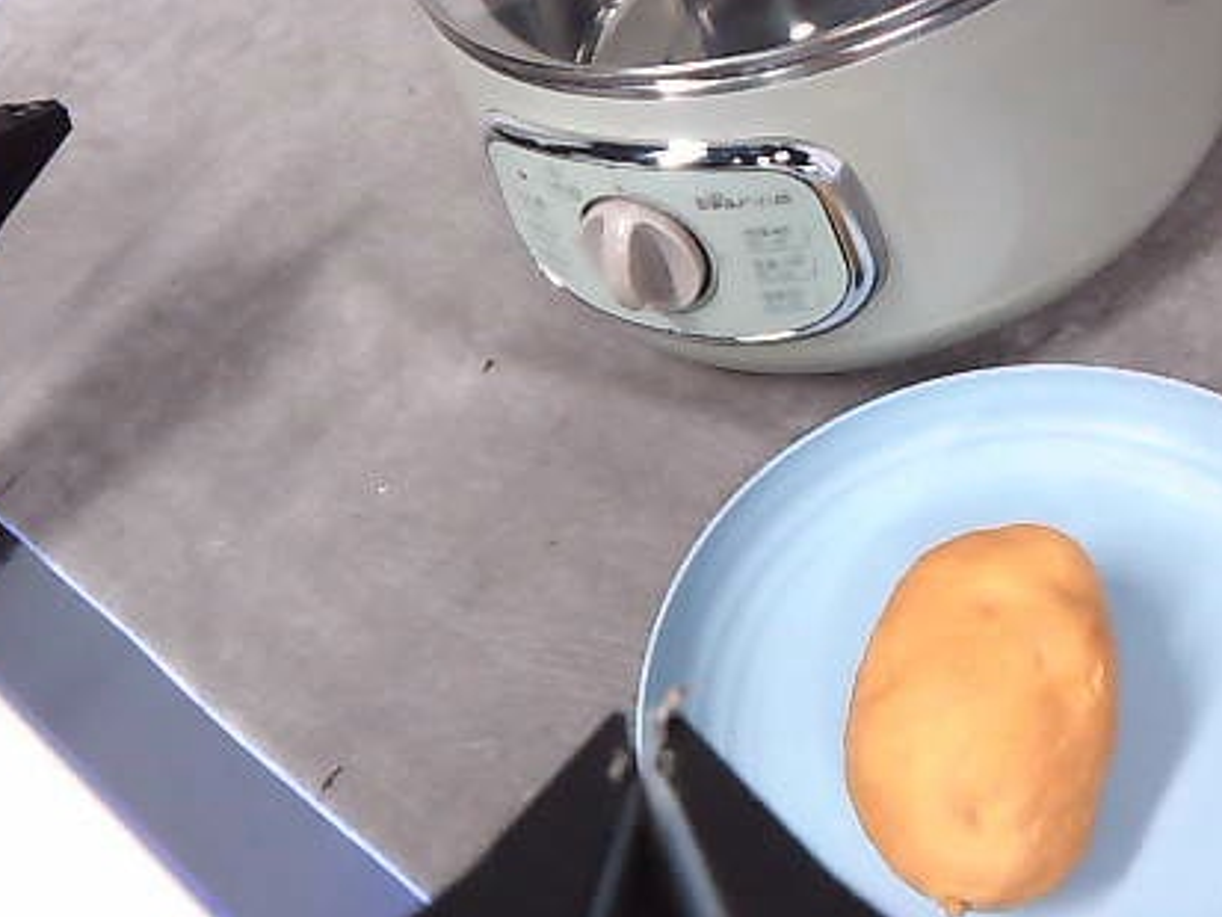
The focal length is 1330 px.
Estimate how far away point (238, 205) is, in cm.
59.5
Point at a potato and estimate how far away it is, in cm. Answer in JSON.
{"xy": [980, 738], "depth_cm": 29.6}
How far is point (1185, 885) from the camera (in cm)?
31.8
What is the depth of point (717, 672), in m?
0.382
